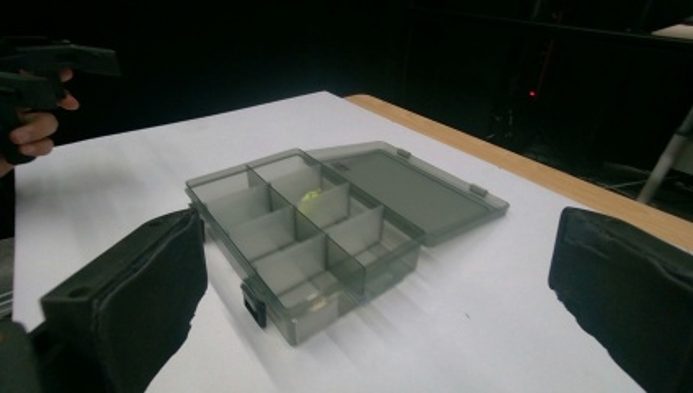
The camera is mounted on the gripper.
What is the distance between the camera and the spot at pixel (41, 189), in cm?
40.6

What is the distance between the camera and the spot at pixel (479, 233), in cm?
35.6

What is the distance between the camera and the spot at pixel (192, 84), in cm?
83.7

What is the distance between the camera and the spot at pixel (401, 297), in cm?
28.4

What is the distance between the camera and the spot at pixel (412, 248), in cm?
27.6

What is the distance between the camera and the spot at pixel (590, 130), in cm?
160.3

